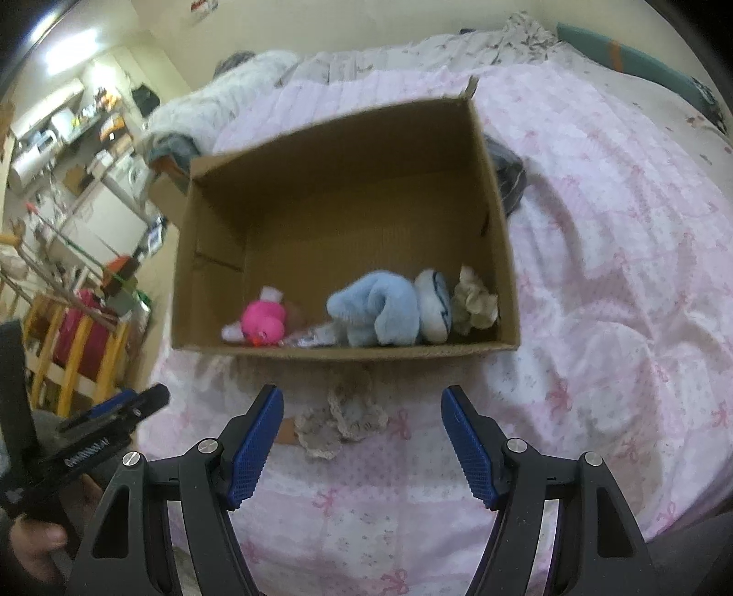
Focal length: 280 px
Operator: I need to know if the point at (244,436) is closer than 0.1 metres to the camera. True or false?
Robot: true
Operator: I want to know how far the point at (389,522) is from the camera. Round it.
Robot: 0.17 metres
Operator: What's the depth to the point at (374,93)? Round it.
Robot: 0.52 metres
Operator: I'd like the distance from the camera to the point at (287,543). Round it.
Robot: 0.17 metres
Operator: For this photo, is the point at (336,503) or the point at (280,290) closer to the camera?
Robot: the point at (336,503)
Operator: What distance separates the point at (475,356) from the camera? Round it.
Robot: 0.20 metres
